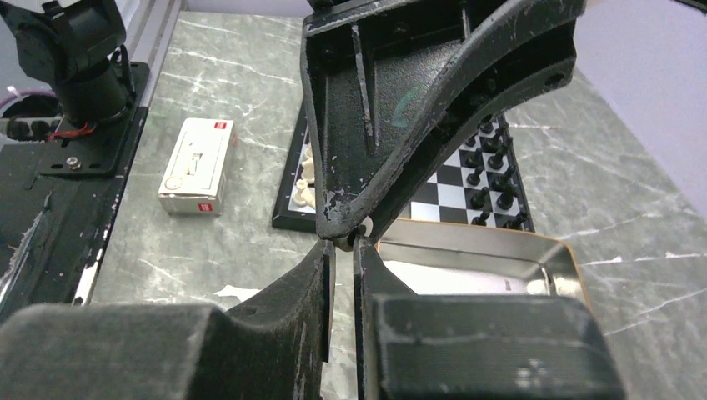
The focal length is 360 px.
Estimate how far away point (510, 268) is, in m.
0.377
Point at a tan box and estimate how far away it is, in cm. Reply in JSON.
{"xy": [190, 193], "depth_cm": 34.6}
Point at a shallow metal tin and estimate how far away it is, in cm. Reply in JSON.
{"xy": [513, 262], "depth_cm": 37.5}
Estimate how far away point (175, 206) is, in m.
0.356
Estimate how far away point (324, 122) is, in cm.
14.4
